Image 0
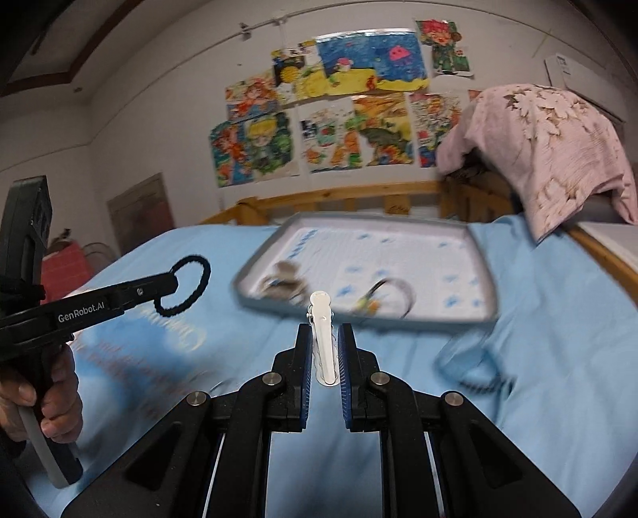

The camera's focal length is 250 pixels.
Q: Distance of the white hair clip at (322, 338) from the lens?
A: About 0.134 m.
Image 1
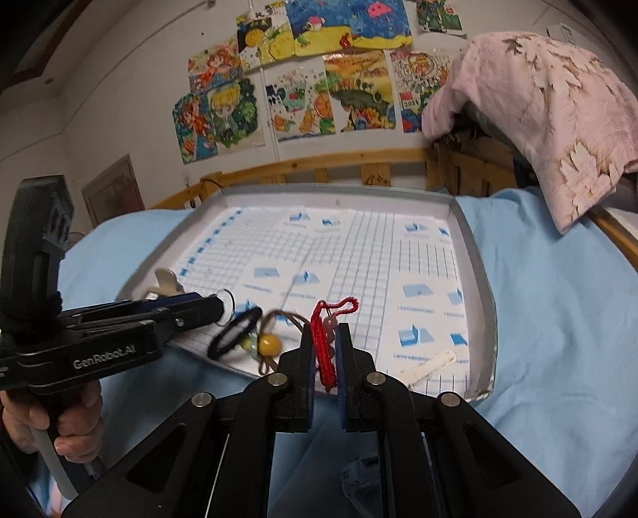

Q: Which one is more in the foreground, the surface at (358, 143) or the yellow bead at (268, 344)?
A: The yellow bead at (268, 344) is nearer the lens.
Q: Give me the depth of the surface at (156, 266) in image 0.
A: Around 0.394 m.
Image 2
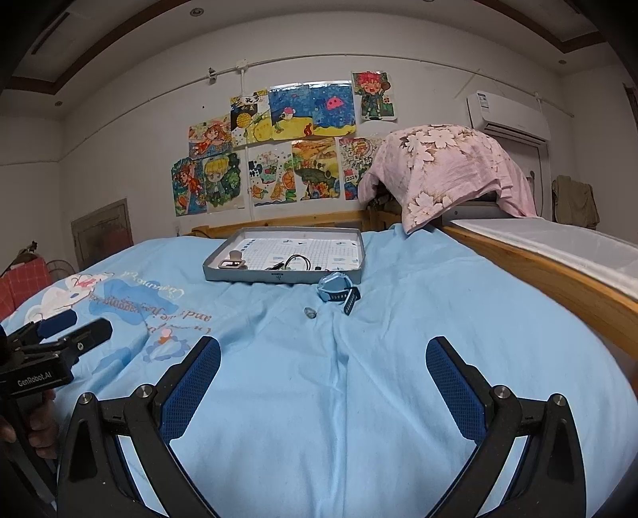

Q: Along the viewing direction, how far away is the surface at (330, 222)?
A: I'd say 1.384 m.
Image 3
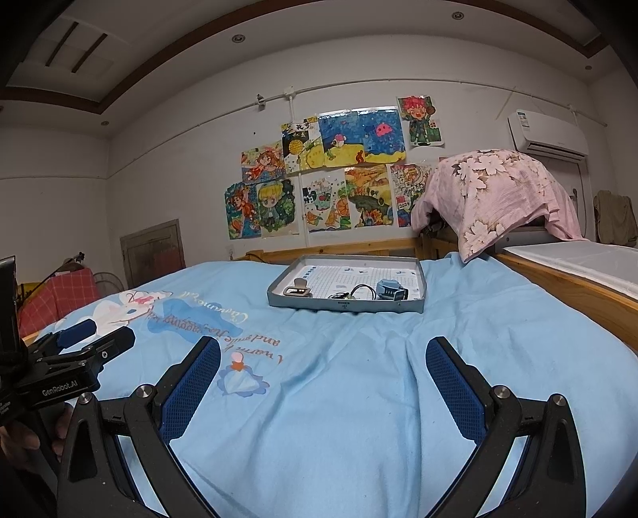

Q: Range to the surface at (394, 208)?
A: 1.366 m or so.
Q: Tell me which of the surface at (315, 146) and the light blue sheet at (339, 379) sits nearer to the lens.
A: The light blue sheet at (339, 379) is nearer the lens.
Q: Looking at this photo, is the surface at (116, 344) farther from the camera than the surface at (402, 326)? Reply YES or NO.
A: NO
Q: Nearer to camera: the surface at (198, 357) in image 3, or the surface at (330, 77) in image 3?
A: Going with the surface at (198, 357) in image 3.
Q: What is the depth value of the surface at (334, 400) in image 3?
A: I'd say 0.226 m.
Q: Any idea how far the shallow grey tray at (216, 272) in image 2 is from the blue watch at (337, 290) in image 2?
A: 0.269 m
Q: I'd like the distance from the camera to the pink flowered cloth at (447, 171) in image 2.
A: I'd say 0.591 m.
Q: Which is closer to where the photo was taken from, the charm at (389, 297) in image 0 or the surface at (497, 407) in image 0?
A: The closer one is the surface at (497, 407) in image 0.
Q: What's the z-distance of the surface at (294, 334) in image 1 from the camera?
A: The camera is 0.189 m from the surface at (294, 334) in image 1.
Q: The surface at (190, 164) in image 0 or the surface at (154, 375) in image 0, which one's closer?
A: The surface at (154, 375) in image 0, I think.
